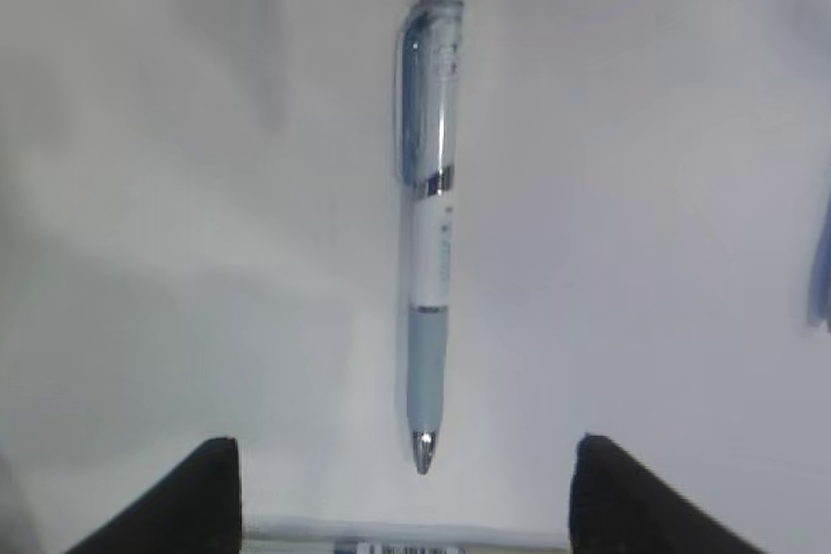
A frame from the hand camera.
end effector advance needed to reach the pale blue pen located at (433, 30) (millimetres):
94
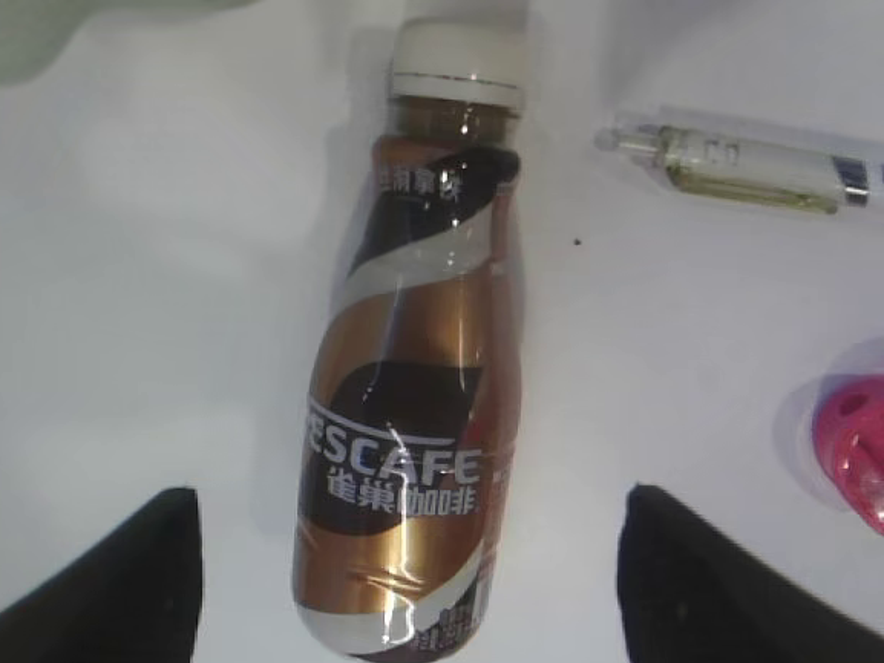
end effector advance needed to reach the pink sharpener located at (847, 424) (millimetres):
82
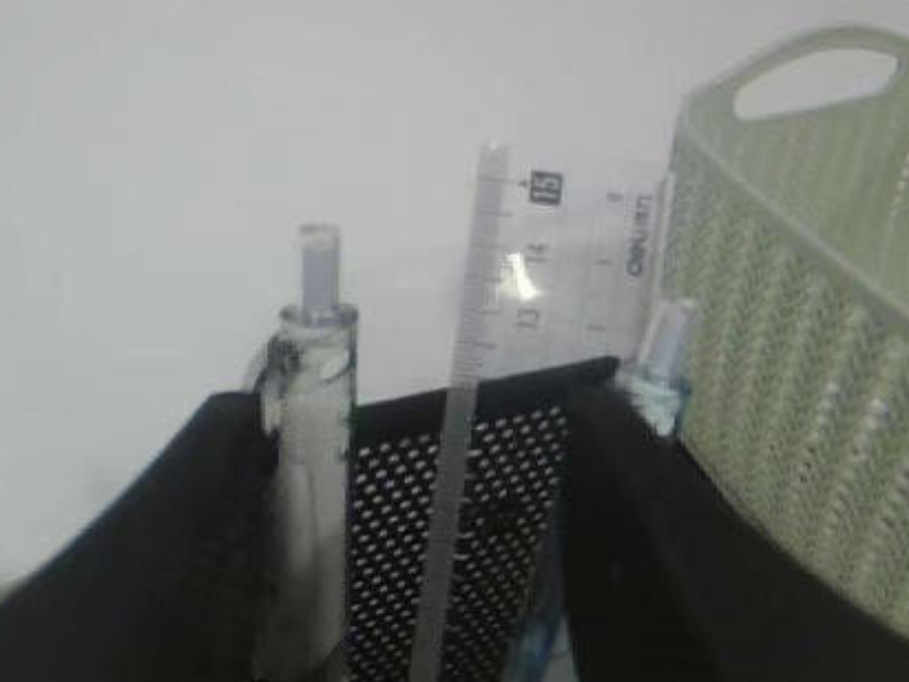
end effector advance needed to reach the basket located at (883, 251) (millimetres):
231
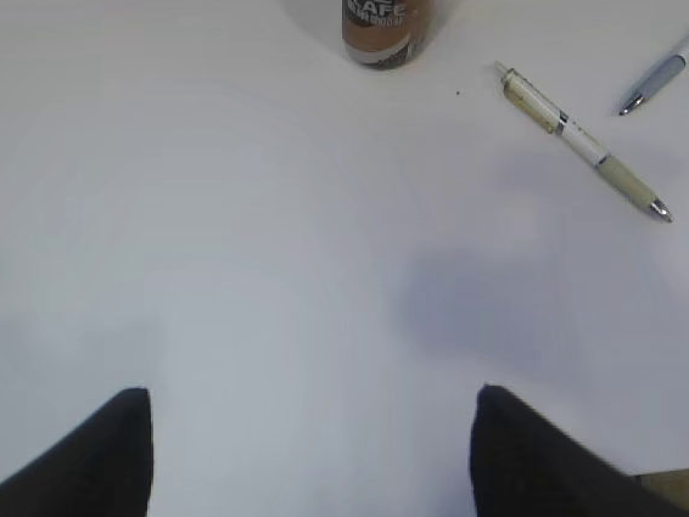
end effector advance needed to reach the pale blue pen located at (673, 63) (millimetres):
317
